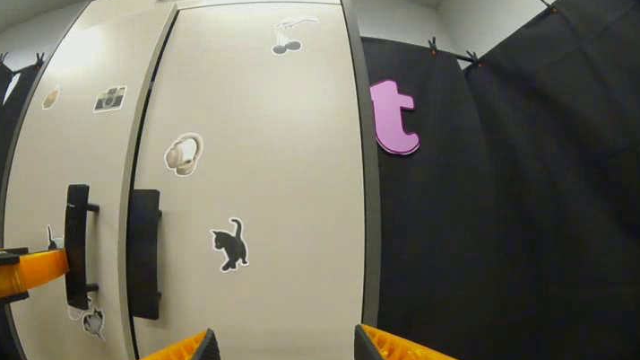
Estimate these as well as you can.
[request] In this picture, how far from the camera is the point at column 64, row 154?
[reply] 252mm.
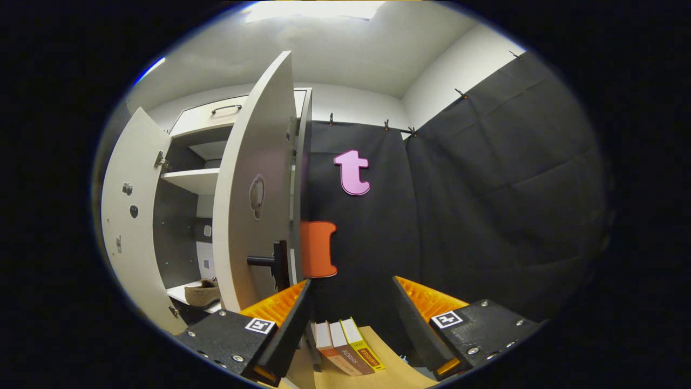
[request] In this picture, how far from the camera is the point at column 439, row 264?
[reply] 633mm.
